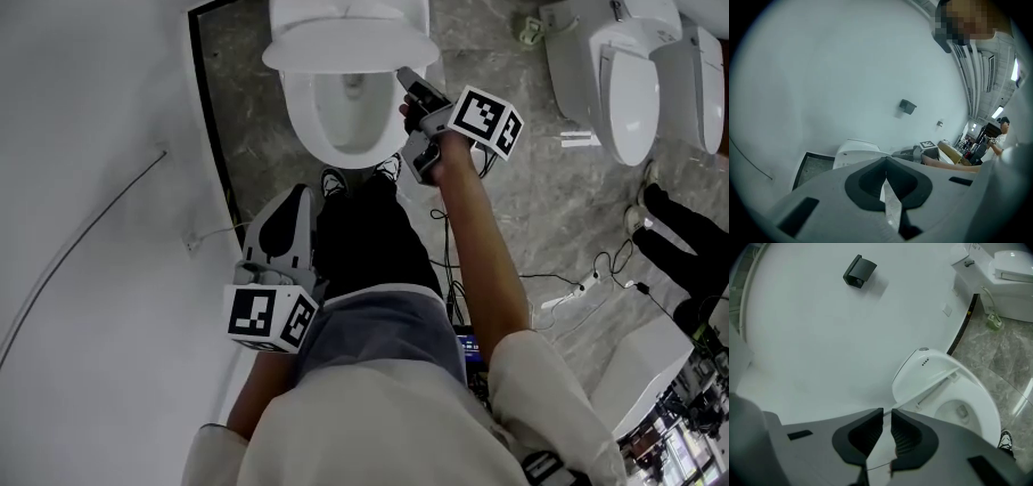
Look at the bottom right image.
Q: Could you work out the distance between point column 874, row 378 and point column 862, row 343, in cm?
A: Around 32.3 cm.
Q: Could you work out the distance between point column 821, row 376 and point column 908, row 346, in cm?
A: Around 80.3 cm.
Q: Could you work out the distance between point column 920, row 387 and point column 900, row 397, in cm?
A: Around 13.1 cm.
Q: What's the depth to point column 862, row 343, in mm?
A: Around 585 mm.
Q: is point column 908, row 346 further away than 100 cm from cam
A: Nope.
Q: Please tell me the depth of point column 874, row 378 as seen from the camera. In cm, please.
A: Around 73.2 cm.
